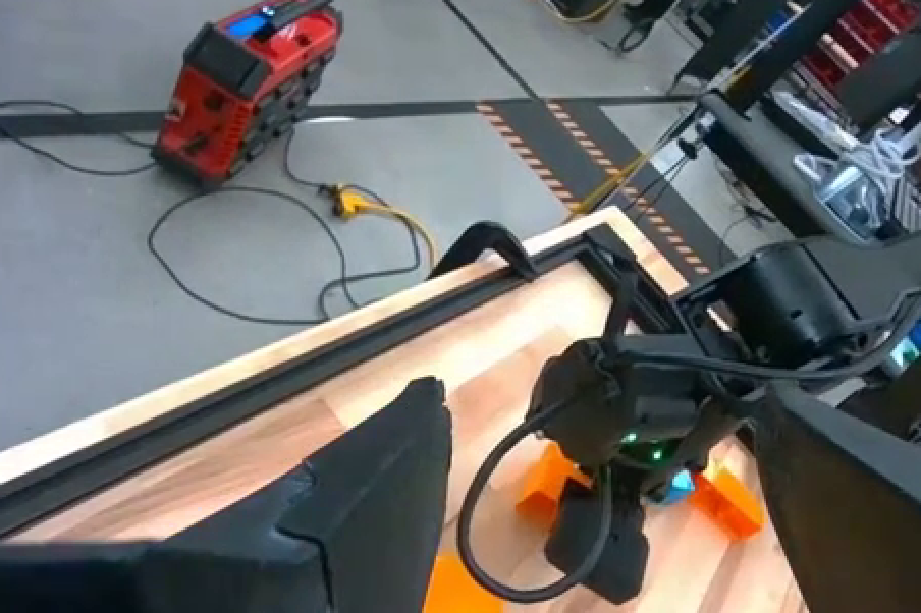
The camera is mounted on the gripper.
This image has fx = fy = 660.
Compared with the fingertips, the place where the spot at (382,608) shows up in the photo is lower.
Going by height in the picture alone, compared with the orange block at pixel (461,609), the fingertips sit higher.
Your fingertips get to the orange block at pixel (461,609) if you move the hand 6 cm left, 25 cm down and 20 cm forward.
